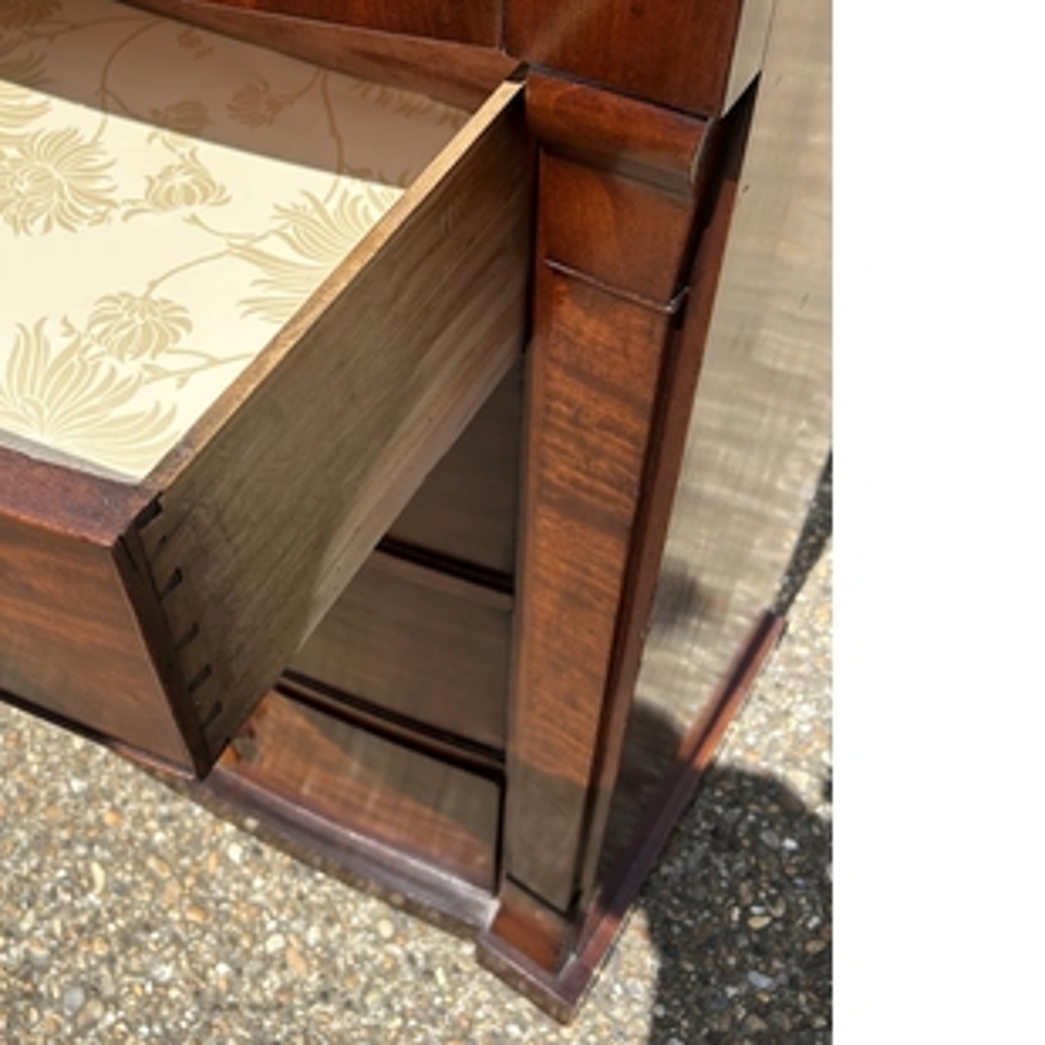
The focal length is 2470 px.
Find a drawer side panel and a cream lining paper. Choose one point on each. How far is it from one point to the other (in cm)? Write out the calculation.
Drawer side panel: pixel (345, 419), depth ≈ 112.1 cm
Cream lining paper: pixel (25, 214), depth ≈ 139.7 cm
Gap across the image ≈ 19.6 cm
Depth gap = 139.7 - 112.1 = 27.6 cm
Straight-line distance = √(gap across the image² + depth gap²) = √(19.6² + 27.6²) = 33.9 cm
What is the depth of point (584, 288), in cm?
124.4
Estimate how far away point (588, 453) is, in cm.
133.1
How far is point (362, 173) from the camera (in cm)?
138.5
